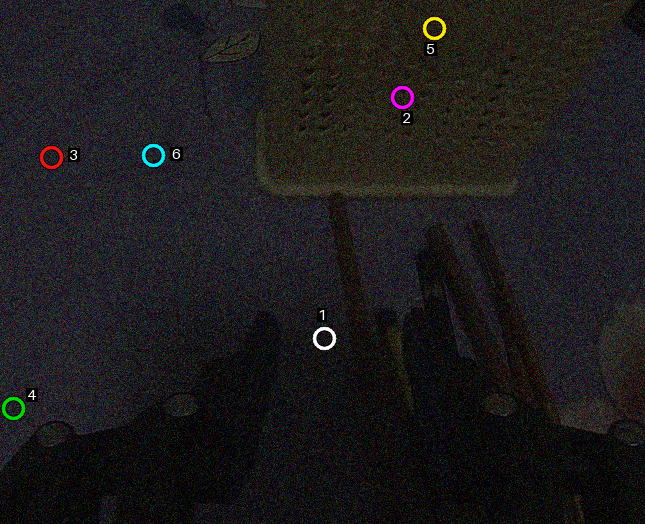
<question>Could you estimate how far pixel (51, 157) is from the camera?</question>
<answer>188 millimetres</answer>
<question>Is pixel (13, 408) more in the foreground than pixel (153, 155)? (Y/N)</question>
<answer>Y</answer>
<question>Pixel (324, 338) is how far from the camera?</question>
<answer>163 millimetres</answer>
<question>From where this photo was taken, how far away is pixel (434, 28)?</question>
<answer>126 millimetres</answer>
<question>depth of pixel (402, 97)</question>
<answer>155 millimetres</answer>
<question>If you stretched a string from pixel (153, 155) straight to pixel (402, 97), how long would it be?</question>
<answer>119 millimetres</answer>
